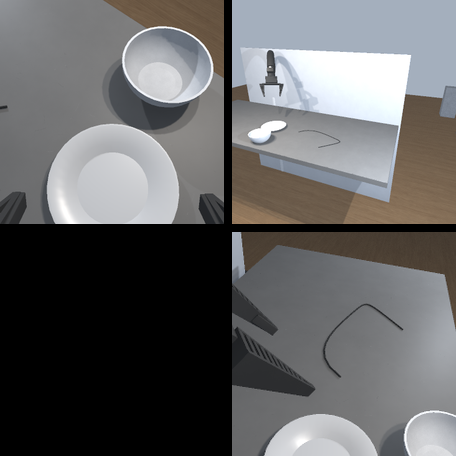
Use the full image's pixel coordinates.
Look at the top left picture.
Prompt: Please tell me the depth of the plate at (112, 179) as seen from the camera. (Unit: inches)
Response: roughly 13.3 in

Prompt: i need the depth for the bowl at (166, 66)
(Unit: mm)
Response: roughly 410 mm

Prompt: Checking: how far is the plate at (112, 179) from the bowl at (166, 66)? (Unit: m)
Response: roughly 0.183 m

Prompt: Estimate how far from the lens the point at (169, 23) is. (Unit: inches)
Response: roughly 61.4 in

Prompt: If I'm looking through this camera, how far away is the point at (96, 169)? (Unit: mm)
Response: roughly 343 mm

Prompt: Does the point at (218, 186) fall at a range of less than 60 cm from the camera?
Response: yes

